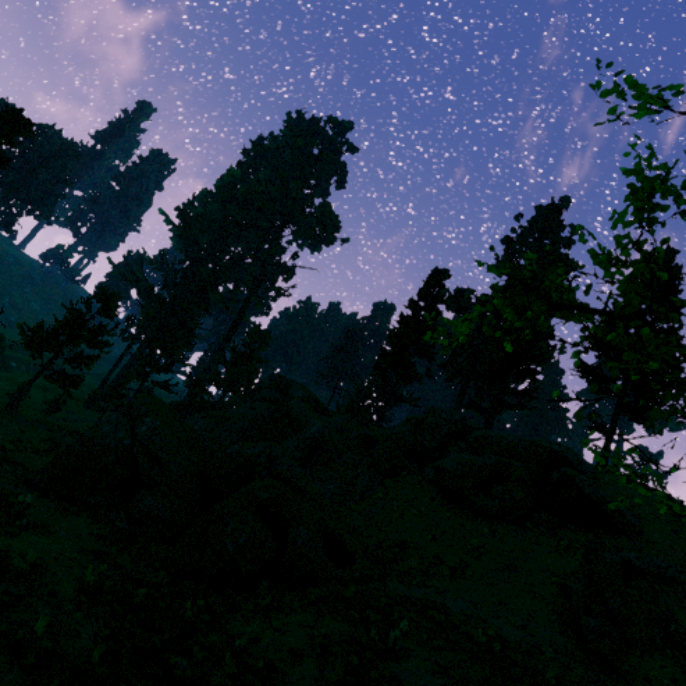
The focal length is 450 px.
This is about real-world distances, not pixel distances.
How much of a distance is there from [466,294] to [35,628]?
56.5 meters

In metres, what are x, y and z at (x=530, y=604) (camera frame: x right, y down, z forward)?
(6.21, 8.65, 15.71)

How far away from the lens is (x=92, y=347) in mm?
34881

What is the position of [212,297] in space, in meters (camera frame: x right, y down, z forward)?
(-21.84, -7.83, 72.60)

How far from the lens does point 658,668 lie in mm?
13873

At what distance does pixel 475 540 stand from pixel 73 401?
57502 mm

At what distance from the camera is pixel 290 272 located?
63.8 metres

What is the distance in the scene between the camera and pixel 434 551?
1835cm

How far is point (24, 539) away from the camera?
11735 millimetres

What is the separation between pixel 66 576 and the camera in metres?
10.6

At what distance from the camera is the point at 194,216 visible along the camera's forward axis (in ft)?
237

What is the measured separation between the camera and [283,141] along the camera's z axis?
2777 inches

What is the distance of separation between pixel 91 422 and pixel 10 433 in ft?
90.2

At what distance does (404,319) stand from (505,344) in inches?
1349

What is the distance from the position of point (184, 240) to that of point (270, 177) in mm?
18410

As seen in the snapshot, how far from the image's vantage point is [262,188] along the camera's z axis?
2496 inches

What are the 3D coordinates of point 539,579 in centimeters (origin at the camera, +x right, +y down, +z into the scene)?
(692, 833, 1671)
